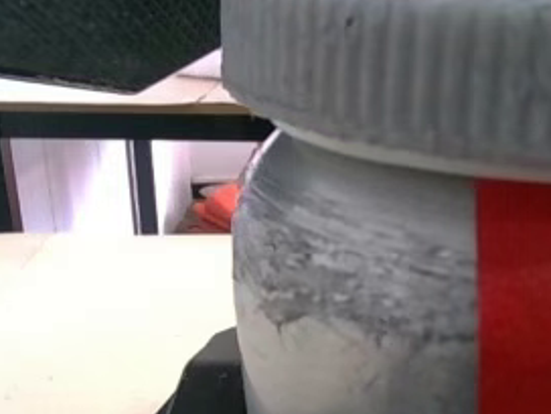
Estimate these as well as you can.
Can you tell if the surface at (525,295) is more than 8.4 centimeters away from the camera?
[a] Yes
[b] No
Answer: [b]
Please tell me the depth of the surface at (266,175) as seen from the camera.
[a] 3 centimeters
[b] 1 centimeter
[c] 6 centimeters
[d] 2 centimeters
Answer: [c]
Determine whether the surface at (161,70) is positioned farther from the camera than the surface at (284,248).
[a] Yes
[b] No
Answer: [a]
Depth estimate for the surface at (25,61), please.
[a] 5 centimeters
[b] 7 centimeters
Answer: [b]
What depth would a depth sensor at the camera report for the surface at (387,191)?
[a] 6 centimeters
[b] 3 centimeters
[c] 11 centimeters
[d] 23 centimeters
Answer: [a]
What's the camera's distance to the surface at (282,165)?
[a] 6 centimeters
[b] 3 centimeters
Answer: [a]
